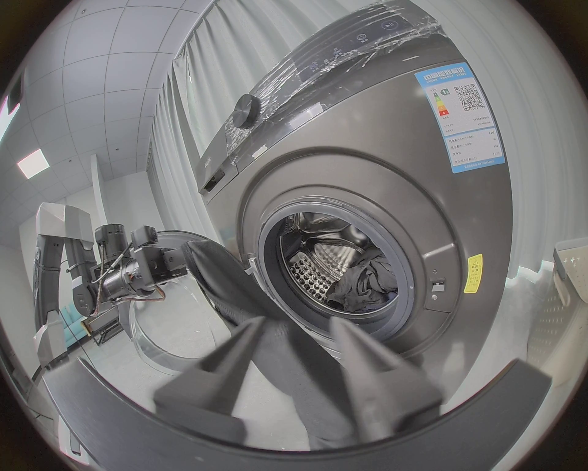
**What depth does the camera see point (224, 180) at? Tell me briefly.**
12.9 in.

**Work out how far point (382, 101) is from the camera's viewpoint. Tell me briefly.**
4.8 in from the camera.

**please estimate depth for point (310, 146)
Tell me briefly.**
Around 7.5 in.

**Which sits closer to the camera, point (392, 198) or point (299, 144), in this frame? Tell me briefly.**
Point (392, 198) is closer.

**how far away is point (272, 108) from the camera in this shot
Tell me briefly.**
Maybe 7.4 in.

